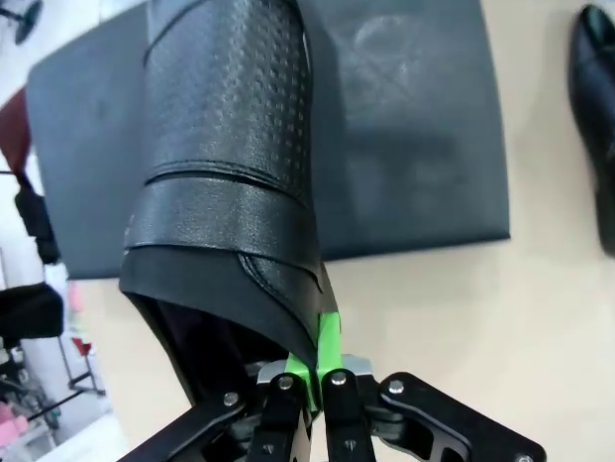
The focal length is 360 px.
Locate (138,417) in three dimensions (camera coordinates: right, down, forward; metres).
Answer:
(-0.243, 0.265, 0.425)

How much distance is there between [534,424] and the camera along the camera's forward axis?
0.306 meters

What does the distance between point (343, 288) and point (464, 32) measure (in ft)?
0.826

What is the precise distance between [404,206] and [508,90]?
0.178m

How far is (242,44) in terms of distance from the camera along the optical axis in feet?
0.402

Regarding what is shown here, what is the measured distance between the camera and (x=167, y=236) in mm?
105

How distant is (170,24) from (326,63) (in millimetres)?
143

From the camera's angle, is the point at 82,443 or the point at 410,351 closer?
the point at 410,351

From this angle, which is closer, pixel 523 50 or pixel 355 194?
pixel 355 194

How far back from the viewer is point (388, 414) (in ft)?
0.311

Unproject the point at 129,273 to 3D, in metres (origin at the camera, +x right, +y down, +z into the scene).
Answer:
(-0.058, 0.014, 0.108)

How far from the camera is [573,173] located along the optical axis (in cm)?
28.7

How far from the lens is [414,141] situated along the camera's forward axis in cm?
24.7

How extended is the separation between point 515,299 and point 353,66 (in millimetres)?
263

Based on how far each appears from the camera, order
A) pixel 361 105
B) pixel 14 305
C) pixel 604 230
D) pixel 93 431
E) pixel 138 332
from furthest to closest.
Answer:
1. pixel 93 431
2. pixel 14 305
3. pixel 138 332
4. pixel 604 230
5. pixel 361 105

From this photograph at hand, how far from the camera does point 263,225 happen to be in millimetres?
113

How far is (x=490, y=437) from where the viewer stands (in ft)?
0.244

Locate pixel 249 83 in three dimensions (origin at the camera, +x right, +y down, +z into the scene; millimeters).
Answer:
(-21, -53, 122)

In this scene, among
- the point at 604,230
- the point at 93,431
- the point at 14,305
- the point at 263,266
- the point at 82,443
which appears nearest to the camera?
the point at 263,266

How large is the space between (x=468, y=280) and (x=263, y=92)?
277mm

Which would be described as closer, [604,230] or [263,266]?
[263,266]

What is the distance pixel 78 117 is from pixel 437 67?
1.054ft

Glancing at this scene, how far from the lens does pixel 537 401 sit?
1.003ft
